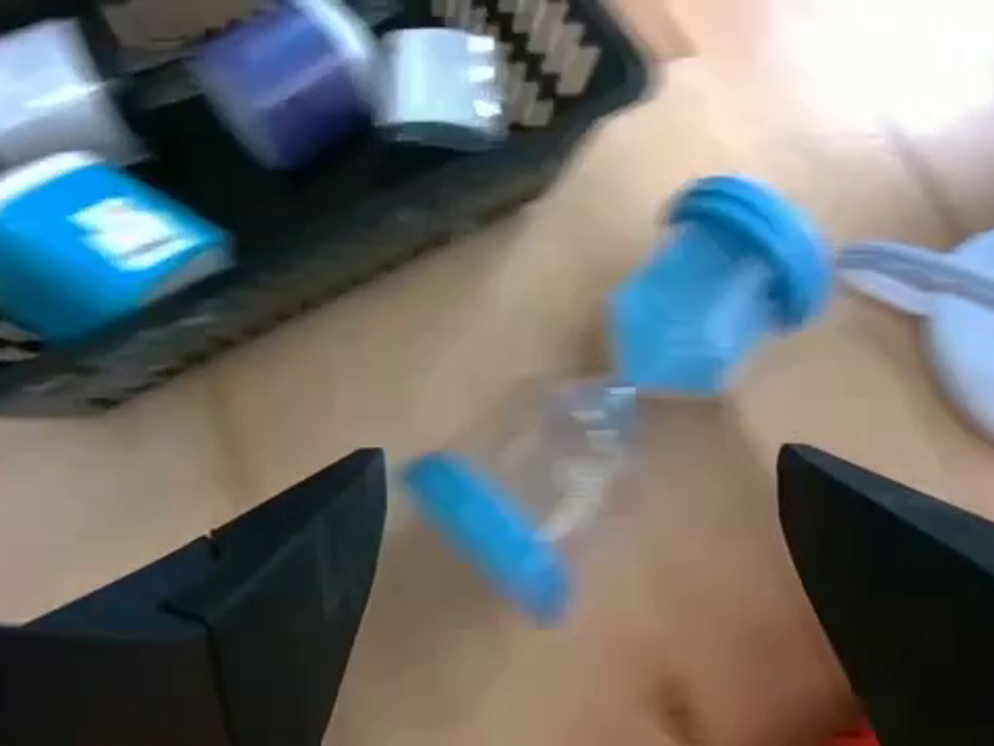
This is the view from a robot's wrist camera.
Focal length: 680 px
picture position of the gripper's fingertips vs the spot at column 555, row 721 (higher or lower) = Higher
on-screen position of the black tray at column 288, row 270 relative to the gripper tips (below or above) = Above
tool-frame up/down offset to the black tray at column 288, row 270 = Up: 0.03 metres
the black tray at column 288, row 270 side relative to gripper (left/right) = Left
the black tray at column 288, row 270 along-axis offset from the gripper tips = 0.03 metres
